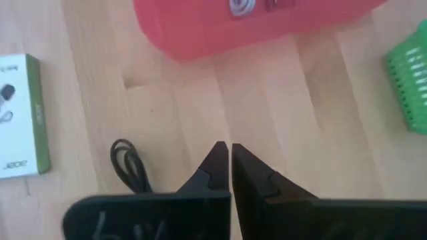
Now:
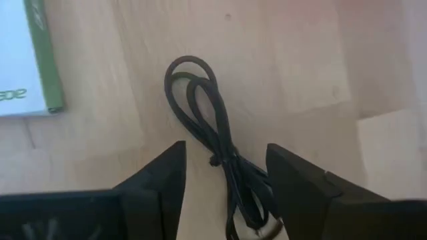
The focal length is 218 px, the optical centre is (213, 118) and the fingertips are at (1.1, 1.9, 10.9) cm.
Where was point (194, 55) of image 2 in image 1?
[125, 138]
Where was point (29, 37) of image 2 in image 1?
[32, 130]
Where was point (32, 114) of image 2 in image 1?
[29, 174]
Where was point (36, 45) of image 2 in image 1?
[35, 134]
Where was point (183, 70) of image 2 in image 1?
[121, 145]
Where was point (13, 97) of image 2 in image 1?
[19, 165]
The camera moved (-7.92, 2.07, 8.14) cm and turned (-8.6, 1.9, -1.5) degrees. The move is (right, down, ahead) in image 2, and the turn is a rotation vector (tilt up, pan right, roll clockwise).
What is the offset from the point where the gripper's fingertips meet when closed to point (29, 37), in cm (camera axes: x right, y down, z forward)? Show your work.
In image 1: (32, 130)
Lens distortion: small
Without the rotation = (32, 130) rotated by (8.6, -1.9, 1.5) degrees = (19, 92)
Shift in y = 92 − 37 = 55 px
Pixels from centre = 92 − 118 = -26 px
Depth = (focal length × move down − pixels from centre × move ahead) ÷ shift = (218 × 2.07 − (-26) × 8.14) ÷ 55 = (451.26 − (-211.64)) ÷ 55 = 662.9 ÷ 55 = 12.1 cm
Right of the camera ≈ -10.4 cm
Down from the camera ≈ -4.6 cm
Offset = (right, down, depth) − fingertips = (-10.4, -4.6, 12.1) − (1.1, 1.9, 10.9) = (-11.5, -6.5, 1.2) cm
Between the fingers? no
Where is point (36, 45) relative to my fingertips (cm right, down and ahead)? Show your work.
In image 1: (35, 134)
Lens distortion: small
Without the rotation = (35, 134) rotated by (8.6, -1.9, 1.5) degrees = (22, 96)
Shift in y = 96 − 45 = 51 px
Pixels from centre = 96 − 118 = -22 px
Depth = (focal length × move down − pixels from centre × move ahead) ÷ shift = (218 × 2.07 − (-22) × 8.14) ÷ 51 = (451.26 − (-179.08)) ÷ 51 = 630.34 ÷ 51 = 12.4 cm
Right of the camera = (x − centre x) × depth ÷ focal length = (36 − 213) × 12.4 ÷ 218 = -10.1 cm
Down from the camera = (y − centre y) × depth ÷ focal length = (45 − 118) × 12.4 ÷ 218 = -4.2 cm
Offset = (right, down, depth) − fingertips = (-10.1, -4.2, 12.4) − (1.1, 1.9, 10.9) = (-11.2, -6.1, 1.5) cm
Between the fingers? no
